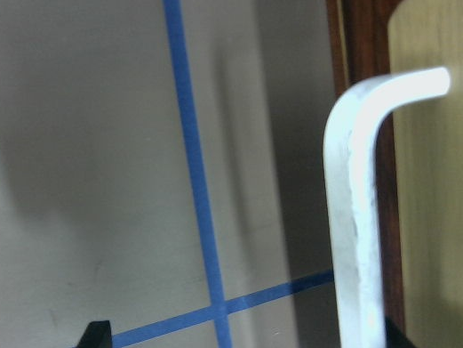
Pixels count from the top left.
From the fingertips, how would one move along the gripper's axes to arrive at the pale yellow oblong backplate @ column 435, row 26?
A) left: 2.6 inches; down: 4.3 inches; back: 0.5 inches B) right: 2.6 inches; up: 4.3 inches; back: 0.5 inches C) left: 2.6 inches; up: 4.3 inches; back: 0.5 inches D) right: 2.6 inches; down: 4.3 inches; back: 0.5 inches
Answer: B) right: 2.6 inches; up: 4.3 inches; back: 0.5 inches
